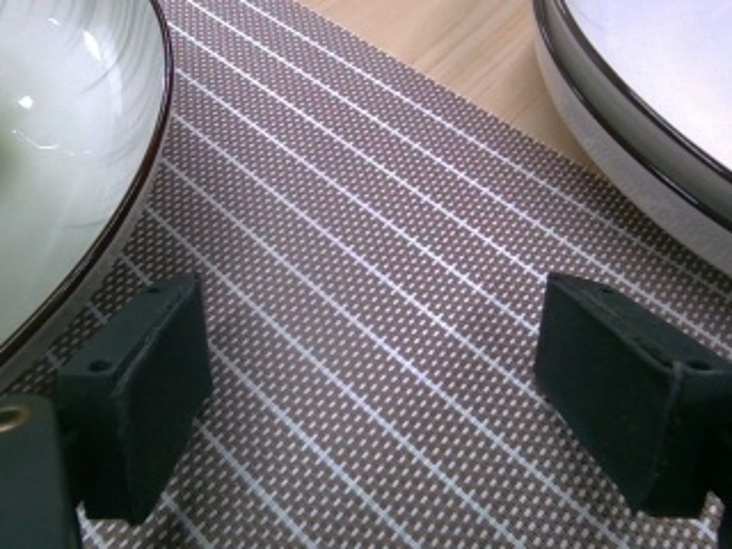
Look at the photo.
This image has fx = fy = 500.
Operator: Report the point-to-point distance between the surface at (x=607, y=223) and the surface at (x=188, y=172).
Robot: Best guess: 10.9 cm.
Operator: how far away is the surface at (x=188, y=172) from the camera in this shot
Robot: 12.9 cm or so.
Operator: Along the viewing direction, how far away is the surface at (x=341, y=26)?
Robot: Roughly 16.5 cm from the viewpoint.
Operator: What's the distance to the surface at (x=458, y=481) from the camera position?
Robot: 9.7 cm.
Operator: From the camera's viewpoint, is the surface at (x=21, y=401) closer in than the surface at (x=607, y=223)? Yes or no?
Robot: yes
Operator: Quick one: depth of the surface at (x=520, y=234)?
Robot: Close to 12.7 cm.
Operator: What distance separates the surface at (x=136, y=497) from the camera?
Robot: It's 6.2 cm away.
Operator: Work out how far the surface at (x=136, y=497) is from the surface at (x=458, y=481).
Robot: Looks like 6.0 cm.
